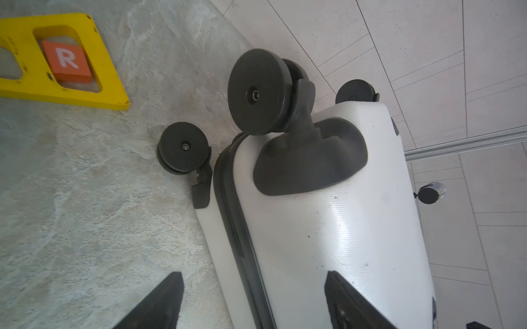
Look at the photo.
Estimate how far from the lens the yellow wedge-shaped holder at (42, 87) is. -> I'd estimate 169 millimeters.
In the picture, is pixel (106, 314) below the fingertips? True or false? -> True.
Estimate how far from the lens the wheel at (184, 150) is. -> I'd estimate 222 millimeters.
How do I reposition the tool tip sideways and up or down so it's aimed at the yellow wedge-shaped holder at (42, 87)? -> Correction is 198 millimeters left and 75 millimeters up.
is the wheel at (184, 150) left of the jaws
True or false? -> True
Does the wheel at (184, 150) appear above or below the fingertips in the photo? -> The wheel at (184, 150) appears above the fingertips in the photo.
